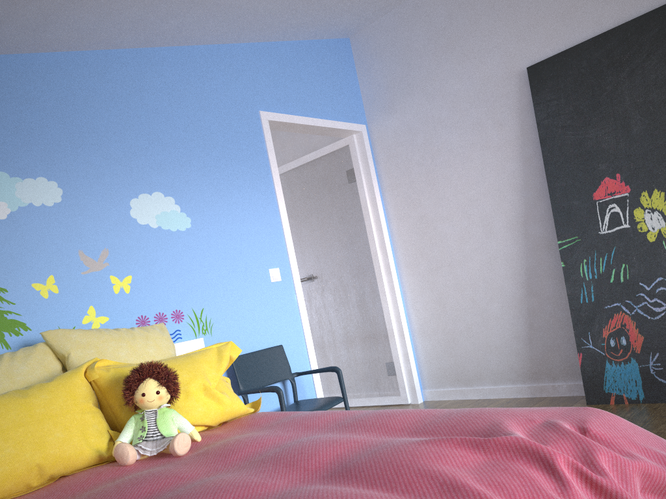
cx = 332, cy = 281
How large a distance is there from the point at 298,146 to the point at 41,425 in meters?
3.57

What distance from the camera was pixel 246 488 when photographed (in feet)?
4.28

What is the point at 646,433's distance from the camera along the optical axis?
1.46 metres

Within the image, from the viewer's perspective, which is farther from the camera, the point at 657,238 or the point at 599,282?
the point at 599,282

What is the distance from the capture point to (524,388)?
12.3 feet

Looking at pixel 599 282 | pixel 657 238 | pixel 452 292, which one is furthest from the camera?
pixel 452 292

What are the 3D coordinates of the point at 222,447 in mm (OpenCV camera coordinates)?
(-341, 514, 1780)

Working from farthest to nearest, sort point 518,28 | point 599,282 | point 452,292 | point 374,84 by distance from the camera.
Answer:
point 374,84 > point 452,292 > point 518,28 > point 599,282

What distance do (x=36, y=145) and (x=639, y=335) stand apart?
10.3 ft

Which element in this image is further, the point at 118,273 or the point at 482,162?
the point at 482,162

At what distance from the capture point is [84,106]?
282cm

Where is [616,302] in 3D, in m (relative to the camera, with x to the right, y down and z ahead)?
(1.54, 0.12, 3.14)

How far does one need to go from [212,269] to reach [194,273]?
0.11m

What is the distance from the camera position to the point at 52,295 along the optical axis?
256 cm

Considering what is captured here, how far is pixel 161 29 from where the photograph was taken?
296 centimetres

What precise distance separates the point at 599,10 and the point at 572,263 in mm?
1413

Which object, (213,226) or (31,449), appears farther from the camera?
(213,226)

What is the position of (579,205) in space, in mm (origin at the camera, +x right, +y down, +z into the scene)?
(1398, -429, 3270)

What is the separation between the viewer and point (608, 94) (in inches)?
124

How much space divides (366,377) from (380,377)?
13 cm

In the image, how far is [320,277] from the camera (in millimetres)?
4710

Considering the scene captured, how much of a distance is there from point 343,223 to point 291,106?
3.42ft

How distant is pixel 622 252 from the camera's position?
10.2 feet
